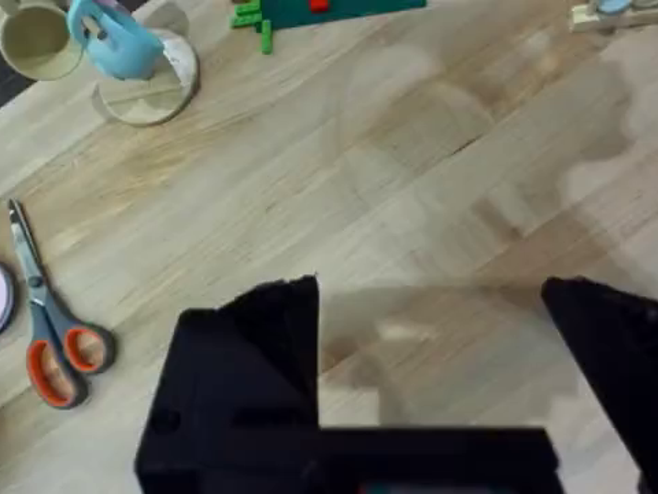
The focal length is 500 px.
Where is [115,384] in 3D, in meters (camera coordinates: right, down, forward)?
(-0.187, 0.121, 0.434)

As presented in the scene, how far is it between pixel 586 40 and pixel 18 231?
1.771 feet

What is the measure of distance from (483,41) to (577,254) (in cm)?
20.0

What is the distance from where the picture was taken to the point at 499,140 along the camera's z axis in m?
0.42

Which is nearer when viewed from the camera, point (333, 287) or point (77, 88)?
point (333, 287)

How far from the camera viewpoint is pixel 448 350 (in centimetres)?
39.6

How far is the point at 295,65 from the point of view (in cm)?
46.8

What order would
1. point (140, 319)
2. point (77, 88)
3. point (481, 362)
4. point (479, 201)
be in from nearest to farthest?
point (481, 362) → point (479, 201) → point (140, 319) → point (77, 88)

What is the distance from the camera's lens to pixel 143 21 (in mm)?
504

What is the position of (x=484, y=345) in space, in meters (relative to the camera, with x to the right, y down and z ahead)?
(0.122, 0.077, 0.392)

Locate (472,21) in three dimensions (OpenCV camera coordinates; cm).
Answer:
(12.7, -20.0, 44.8)

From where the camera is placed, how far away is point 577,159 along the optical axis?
0.41 m

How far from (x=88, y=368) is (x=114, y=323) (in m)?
0.04

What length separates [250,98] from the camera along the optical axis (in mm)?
469

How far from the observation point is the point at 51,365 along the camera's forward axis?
17.51 inches

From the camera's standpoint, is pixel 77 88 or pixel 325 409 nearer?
pixel 325 409

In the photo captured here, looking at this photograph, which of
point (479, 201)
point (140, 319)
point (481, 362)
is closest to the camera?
point (481, 362)

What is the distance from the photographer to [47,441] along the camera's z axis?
0.43 metres

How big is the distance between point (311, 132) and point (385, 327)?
0.607 ft

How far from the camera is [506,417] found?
0.38m

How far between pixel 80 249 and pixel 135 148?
0.355 ft

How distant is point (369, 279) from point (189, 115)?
0.23 m

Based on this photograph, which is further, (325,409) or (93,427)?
(93,427)
